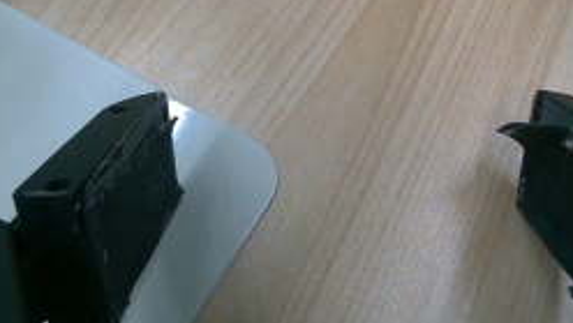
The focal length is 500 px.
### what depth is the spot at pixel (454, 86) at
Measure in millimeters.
Looks like 112 mm.

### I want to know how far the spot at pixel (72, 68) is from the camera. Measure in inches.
Roughly 4.6 in.

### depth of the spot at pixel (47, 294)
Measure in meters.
Close to 0.069 m.

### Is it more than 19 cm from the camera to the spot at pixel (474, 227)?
No.

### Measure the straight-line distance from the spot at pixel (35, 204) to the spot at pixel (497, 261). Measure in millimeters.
It comes to 81 mm.

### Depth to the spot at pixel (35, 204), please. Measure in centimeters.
I'd say 6.5 cm.

